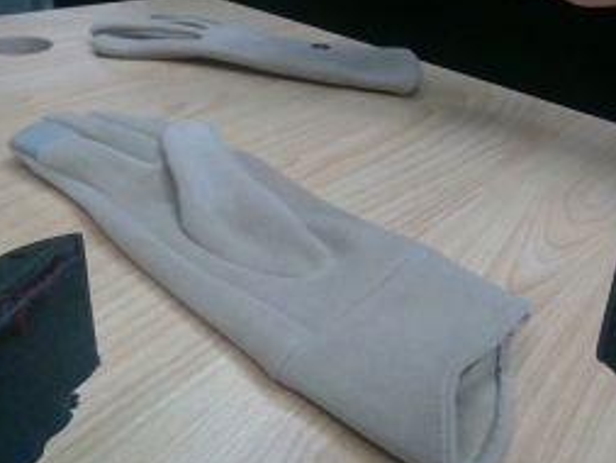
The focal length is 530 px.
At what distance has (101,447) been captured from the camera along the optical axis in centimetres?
13.8

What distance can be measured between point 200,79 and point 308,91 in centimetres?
7.6

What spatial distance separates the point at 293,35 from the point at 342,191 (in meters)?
0.281

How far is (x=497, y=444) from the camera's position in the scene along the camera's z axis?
0.149 meters

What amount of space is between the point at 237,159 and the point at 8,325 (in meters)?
0.188

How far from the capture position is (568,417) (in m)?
0.162

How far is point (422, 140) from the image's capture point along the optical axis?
12.72 inches

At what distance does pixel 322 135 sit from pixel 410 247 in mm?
121

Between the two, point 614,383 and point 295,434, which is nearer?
point 295,434

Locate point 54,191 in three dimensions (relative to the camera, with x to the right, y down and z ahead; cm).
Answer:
(-11.5, -1.8, 23.7)

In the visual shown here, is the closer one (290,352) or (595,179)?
(290,352)

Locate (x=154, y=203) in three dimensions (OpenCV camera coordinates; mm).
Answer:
(-66, -12, 227)

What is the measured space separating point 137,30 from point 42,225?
0.781 feet

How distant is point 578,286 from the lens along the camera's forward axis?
21.8 cm

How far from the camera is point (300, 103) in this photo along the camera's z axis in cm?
35.2

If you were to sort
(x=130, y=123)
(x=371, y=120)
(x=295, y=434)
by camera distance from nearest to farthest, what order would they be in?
(x=295, y=434) → (x=130, y=123) → (x=371, y=120)

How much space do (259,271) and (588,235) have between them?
6.34 inches

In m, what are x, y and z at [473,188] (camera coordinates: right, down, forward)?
(0.087, -0.022, 0.279)

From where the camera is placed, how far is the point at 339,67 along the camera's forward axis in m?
0.384

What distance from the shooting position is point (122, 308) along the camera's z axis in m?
0.180

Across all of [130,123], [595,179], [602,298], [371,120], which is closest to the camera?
[602,298]

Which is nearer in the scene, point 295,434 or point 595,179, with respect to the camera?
point 295,434

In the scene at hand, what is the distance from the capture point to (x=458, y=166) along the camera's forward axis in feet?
0.981
